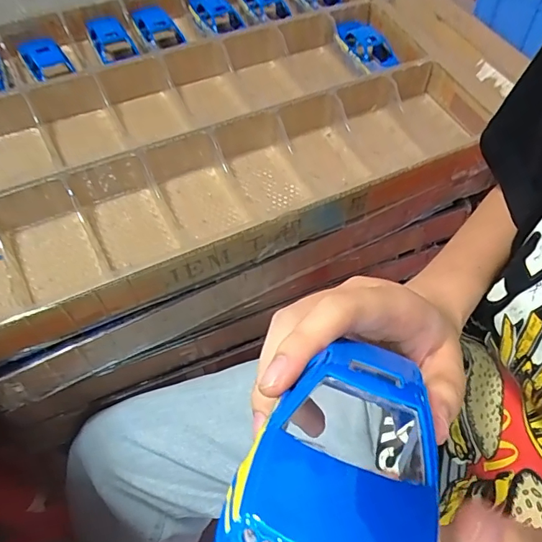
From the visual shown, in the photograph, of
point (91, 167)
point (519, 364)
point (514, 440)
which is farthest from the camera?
point (91, 167)

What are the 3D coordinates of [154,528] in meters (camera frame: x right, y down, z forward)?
(-0.145, 0.320, 0.563)

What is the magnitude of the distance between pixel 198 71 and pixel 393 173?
11.97 inches

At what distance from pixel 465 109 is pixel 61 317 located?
0.562 m

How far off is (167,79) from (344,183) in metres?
0.262

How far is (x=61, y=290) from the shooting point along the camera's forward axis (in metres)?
0.498

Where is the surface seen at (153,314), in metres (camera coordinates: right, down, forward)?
(-0.117, 0.047, 0.494)

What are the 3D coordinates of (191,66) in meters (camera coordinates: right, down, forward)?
(-0.098, -0.254, 0.663)

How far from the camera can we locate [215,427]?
48.6 centimetres

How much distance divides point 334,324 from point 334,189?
0.443 meters

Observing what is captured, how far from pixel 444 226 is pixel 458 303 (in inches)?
16.32

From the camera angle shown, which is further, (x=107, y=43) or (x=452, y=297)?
(x=107, y=43)

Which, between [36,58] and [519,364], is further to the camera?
[36,58]

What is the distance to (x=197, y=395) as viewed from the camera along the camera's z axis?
0.515m

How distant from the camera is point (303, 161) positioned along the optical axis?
1.988 ft

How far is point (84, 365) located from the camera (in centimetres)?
48.7

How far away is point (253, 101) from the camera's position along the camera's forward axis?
0.587m

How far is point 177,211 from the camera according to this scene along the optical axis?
554 mm

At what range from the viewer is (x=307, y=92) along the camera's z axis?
0.598m

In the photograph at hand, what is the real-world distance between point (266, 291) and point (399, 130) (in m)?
0.286

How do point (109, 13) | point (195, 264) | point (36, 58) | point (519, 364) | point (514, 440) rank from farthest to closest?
point (109, 13) > point (36, 58) > point (195, 264) > point (514, 440) > point (519, 364)

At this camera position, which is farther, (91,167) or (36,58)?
(36,58)

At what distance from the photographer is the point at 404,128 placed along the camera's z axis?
65.2cm
